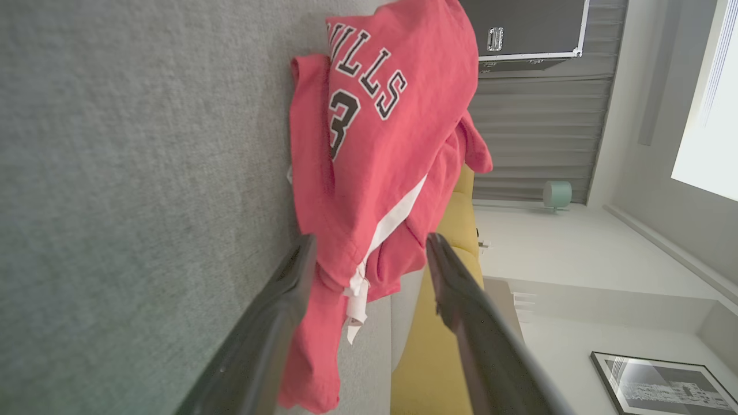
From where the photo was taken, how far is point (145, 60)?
9.8 centimetres

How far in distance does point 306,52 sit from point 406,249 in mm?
151

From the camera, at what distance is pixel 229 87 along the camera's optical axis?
133 mm

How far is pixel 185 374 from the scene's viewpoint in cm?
11.9

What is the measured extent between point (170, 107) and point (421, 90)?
5.06 inches

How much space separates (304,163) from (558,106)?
3.789 meters

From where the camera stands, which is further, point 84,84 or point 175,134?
point 175,134

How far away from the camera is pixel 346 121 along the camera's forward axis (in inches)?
5.91

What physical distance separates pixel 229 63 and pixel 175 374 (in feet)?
0.465

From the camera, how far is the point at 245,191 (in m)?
0.145

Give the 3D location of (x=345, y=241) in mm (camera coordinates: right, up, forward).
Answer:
(-13, -11, 152)

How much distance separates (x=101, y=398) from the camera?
0.090 meters

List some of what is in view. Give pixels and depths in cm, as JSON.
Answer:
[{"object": "garment", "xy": [374, 156], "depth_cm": 14.9}]

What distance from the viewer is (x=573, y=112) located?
3.001m

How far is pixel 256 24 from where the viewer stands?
0.146 metres

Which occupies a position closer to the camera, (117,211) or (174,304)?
(117,211)

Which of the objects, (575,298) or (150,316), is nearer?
(150,316)

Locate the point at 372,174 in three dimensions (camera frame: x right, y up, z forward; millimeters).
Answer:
(2, 24, 150)
